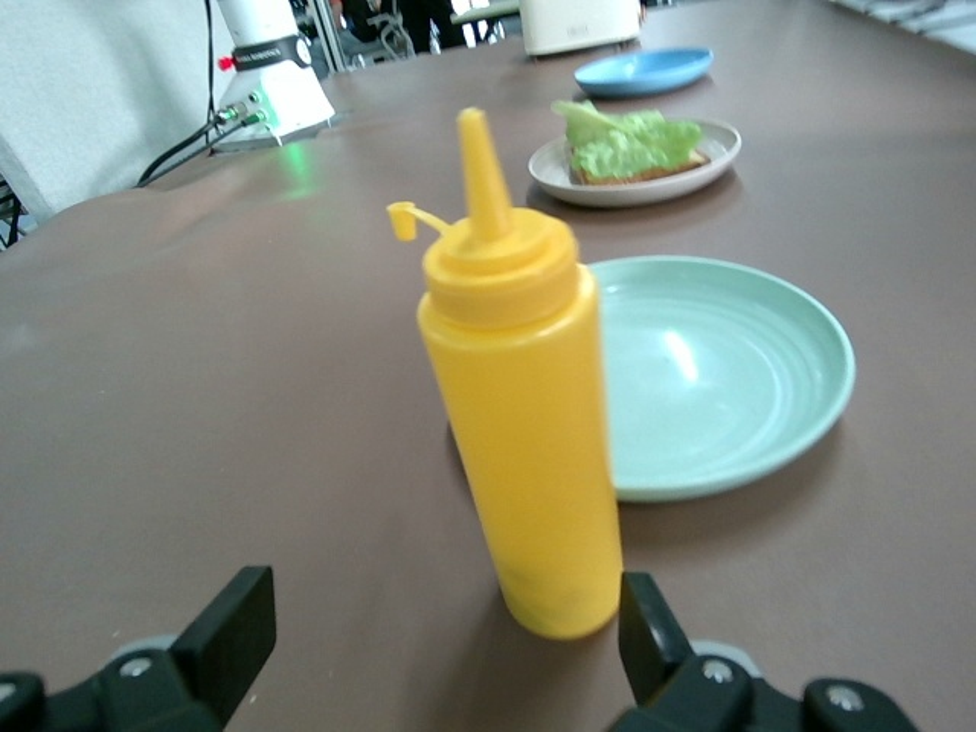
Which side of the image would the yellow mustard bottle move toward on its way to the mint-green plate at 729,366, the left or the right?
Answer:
right
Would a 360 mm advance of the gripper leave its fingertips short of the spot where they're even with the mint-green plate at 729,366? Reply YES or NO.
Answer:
NO
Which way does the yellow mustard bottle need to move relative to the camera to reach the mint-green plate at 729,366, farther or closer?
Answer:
farther
